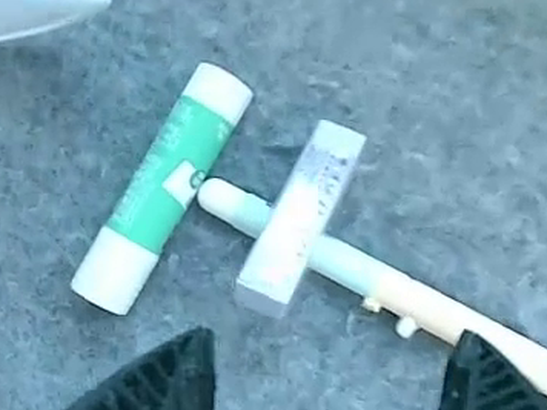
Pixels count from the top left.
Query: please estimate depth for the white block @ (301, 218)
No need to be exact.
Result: 19 cm
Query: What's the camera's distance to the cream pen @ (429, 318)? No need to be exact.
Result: 20 cm
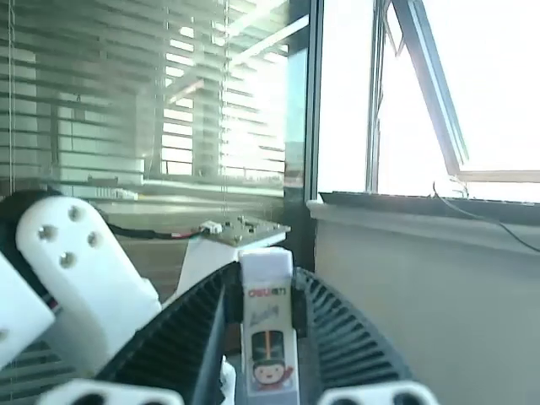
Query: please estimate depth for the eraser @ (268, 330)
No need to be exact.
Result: 12 cm
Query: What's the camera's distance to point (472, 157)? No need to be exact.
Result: 87 cm
